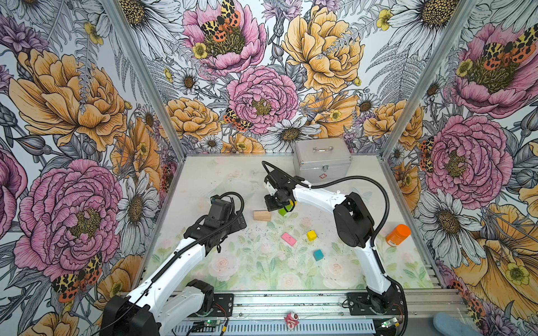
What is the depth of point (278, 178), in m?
0.796
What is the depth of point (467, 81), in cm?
74.4
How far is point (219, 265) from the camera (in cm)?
84.4
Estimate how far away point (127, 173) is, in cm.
81.8
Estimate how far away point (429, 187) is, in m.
0.929
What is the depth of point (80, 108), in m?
0.618
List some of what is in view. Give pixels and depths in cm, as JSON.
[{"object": "pink rectangular block", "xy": [291, 241], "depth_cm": 90.6}, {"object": "natural wood block", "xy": [257, 215], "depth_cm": 94.9}, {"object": "teal cube", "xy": [318, 254], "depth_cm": 86.8}, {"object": "orange cup", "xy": [398, 235], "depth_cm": 83.1}, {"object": "aluminium base rail", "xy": [456, 300], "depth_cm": 77.9}]
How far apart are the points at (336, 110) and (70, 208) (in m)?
1.070
